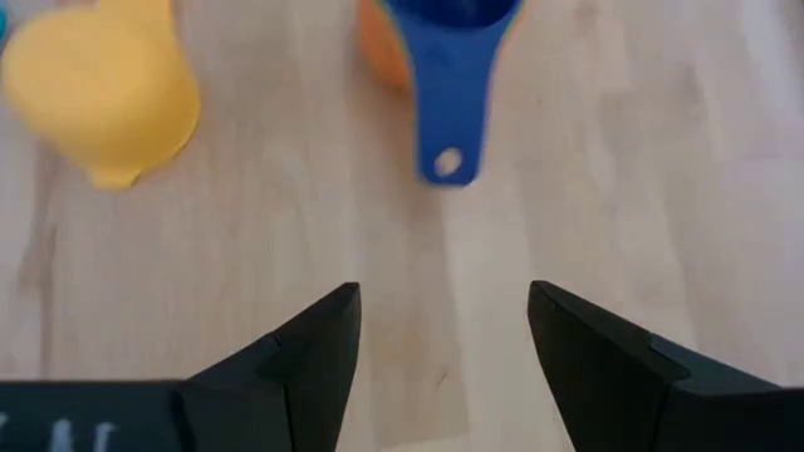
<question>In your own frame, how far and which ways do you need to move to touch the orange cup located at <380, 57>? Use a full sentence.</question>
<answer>Getting the fingertips onto the orange cup located at <380, 57> requires moving 2.2 cm to the left, 6.5 cm up and 12.9 cm forward.</answer>
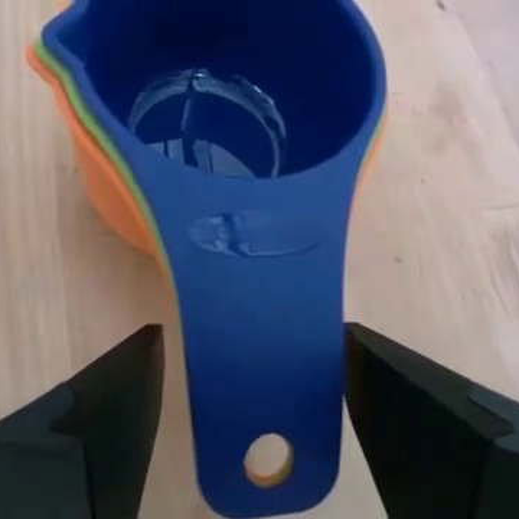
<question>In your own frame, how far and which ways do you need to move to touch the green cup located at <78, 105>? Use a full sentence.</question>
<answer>Getting the fingertips onto the green cup located at <78, 105> requires moving 3.6 cm to the left, 5.2 cm up and 0.4 cm forward.</answer>
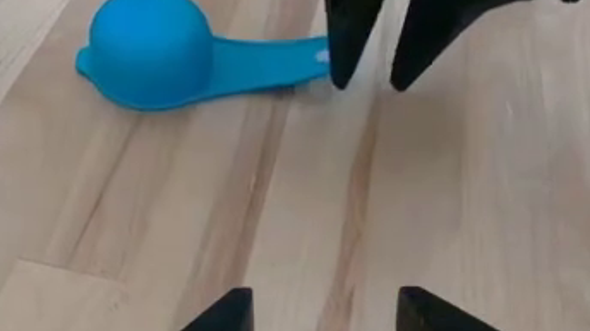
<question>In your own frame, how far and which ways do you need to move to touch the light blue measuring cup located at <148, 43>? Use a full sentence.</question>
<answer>Getting the fingertips onto the light blue measuring cup located at <148, 43> requires moving 6.7 cm to the left, 3.9 cm up and 17.3 cm forward.</answer>
